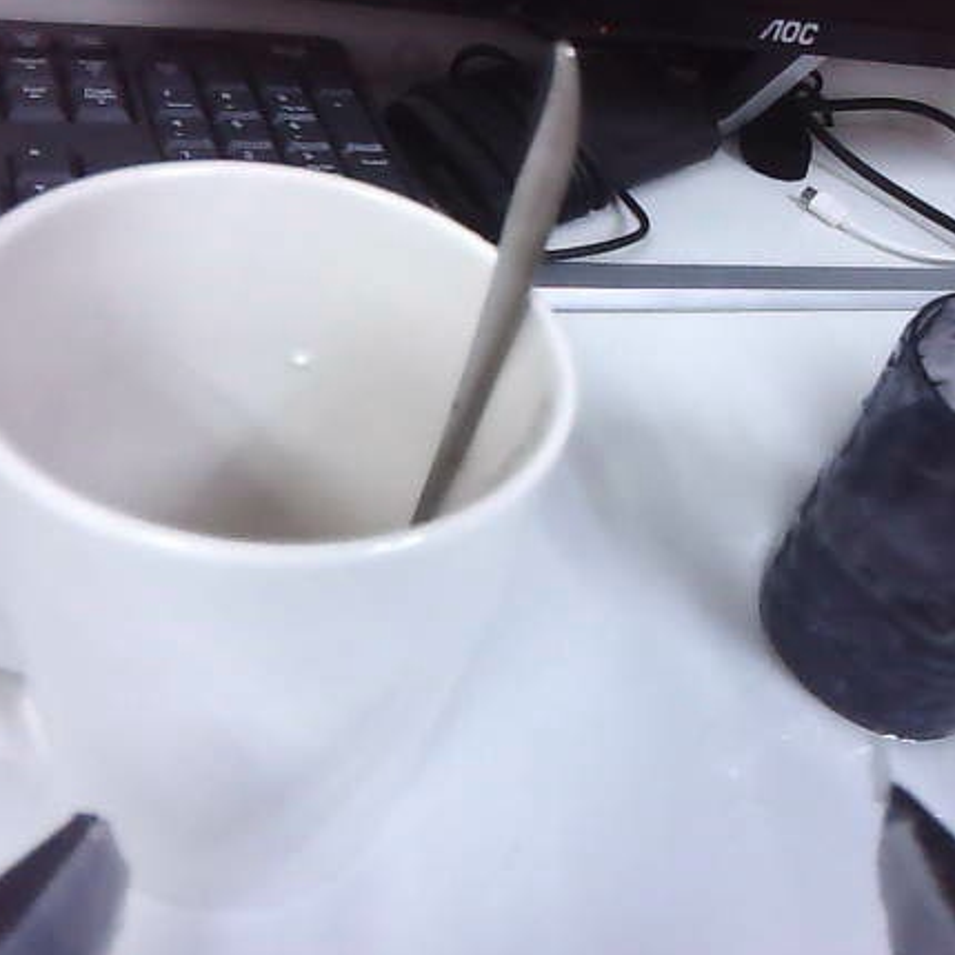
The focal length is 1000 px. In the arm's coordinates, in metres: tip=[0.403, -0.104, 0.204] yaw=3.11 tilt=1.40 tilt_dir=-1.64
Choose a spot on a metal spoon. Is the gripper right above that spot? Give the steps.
Metal spoon: at (505, 294)
Going straight down, the gripper lands: below the picture
Error right in the picture ≈ -0.007 m
Error up in the picture ≈ 0.089 m
Picture right, in the arm's axes = (cos(yaw), sin(yaw)) = (cos(3.11), sin(3.11)) = (-1.000, 0.032)
Picture up, in the arm's axes = (-sin(yaw), cos(yaw)) = (-0.032, -1.000)
Move = error right × picture right + error up × picture up = -0.007 × (-1.000, 0.032) + 0.089 × (-0.032, -1.000) = (0.004, -0.089) m
Goal = tip + move = (0.403, -0.104) + (0.004, -0.089) = (0.407, -0.193) m
Distance to move = √(0.004² + (-0.089)²) = 0.089 m
Lined up (within 0.02 m)? 0.089 ≥ 0.02, so no
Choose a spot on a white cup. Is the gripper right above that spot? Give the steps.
White cup: at (238, 563)
Going straight down, the gripper lands: below the picture
Error right in the picture ≈ -0.031 m
Error up in the picture ≈ 0.028 m
Picture right, in the arm's axes = (cos(yaw), sin(yaw)) = (cos(3.11), sin(3.11)) = (-1.000, 0.032)
Picture up, in the arm's axes = (-sin(yaw), cos(yaw)) = (-0.032, -1.000)
Move = error right × picture right + error up × picture up = -0.031 × (-1.000, 0.032) + 0.028 × (-0.032, -1.000) = (0.030, -0.029) m
Goal = tip + move = (0.403, -0.104) + (0.030, -0.029) = (0.433, -0.133) m
Distance to move = √(0.030² + (-0.029)²) = 0.042 m
Lined up (within 0.02 m)? 0.042 ≥ 0.02, so no
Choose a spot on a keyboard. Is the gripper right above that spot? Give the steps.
Keyboard: at (105, 116)
Going straight down, the gripper lands: below the picture
Error right in the picture ≈ -0.138 m
Error up in the picture ≈ 0.270 m
Picture right, in the arm's axes = (cos(yaw), sin(yaw)) = (cos(3.11), sin(3.11)) = (-1.000, 0.032)
Picture up, in the arm's axes = (-sin(yaw), cos(yaw)) = (-0.032, -1.000)
Move = error right × picture right + error up × picture up = -0.138 × (-1.000, 0.032) + 0.270 × (-0.032, -1.000) = (0.129, -0.274) m
Goal = tip + move = (0.403, -0.104) + (0.129, -0.274) = (0.532, -0.378) m
Distance to move = √(0.129² + (-0.274)²) = 0.303 m
Lined up (within 0.02 m)? 0.303 ≥ 0.02, so no
